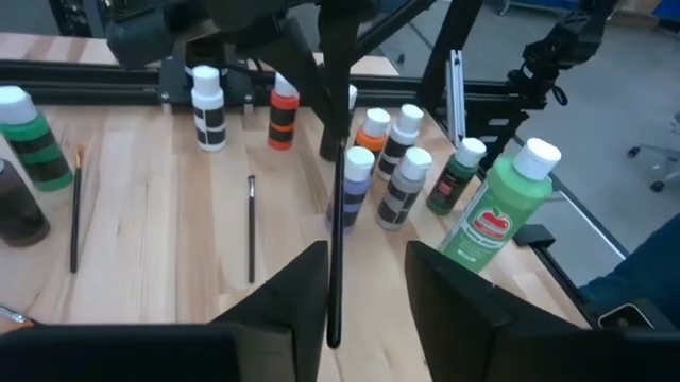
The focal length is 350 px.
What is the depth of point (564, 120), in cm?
263.5
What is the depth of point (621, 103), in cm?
308.3
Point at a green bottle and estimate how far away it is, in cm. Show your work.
Position in the image: (511, 195)
Opposite edges: (481, 185), (524, 221)
Apparent size = sqrt((524 - 481)**2 + (221 - 185)**2) = 56 px
Physical size ~ 4.6 cm
Distance from the camera = focal length * physical size / apparent size = 350 * 4.6 / 56 = 28.7 cm
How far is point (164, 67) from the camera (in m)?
0.49
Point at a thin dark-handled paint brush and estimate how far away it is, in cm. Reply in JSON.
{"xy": [79, 146], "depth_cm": 39.0}
